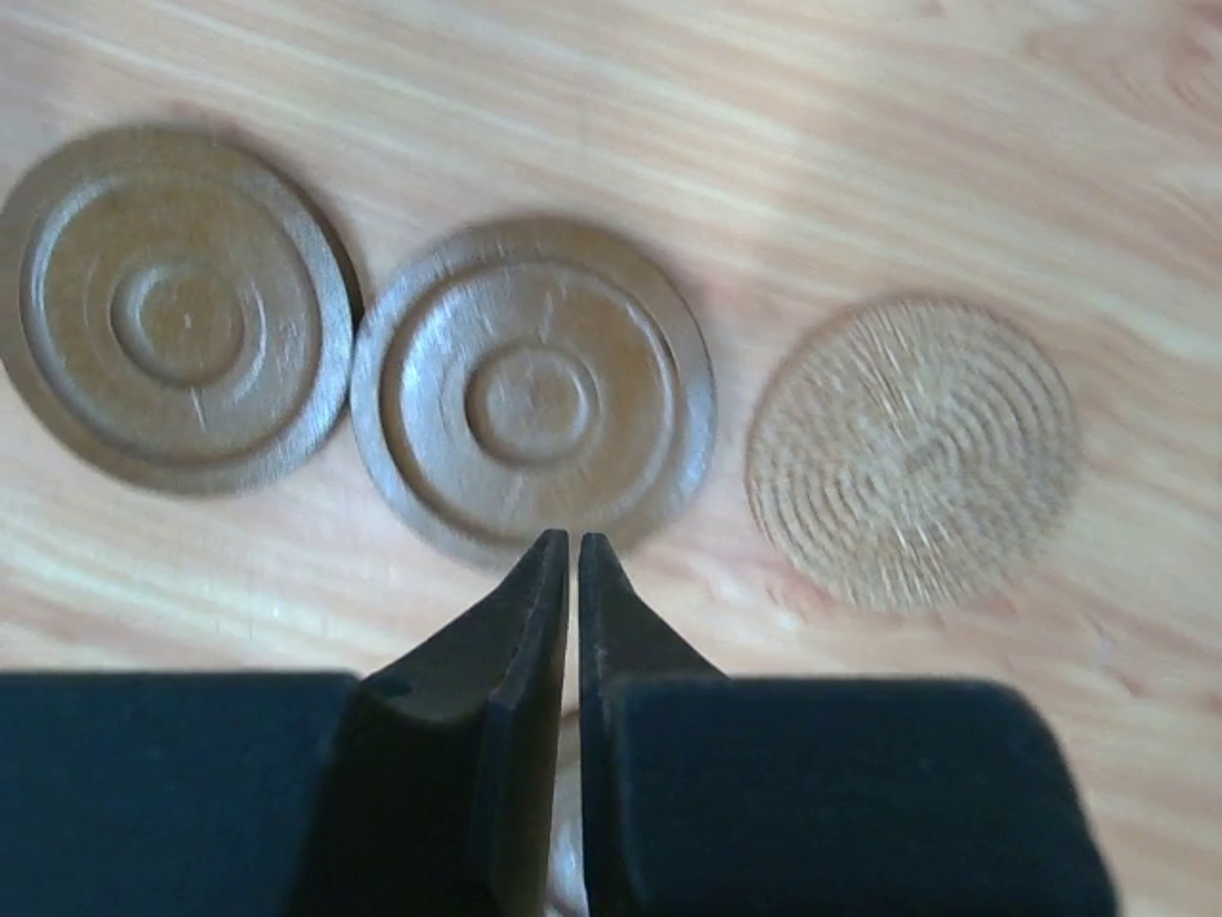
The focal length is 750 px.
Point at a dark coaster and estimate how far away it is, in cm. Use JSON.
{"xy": [176, 310], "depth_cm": 22.0}
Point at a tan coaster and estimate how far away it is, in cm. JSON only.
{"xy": [913, 444], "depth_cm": 22.5}
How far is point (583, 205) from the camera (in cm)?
21.5
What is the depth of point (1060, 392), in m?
0.220
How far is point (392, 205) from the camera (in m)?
0.217
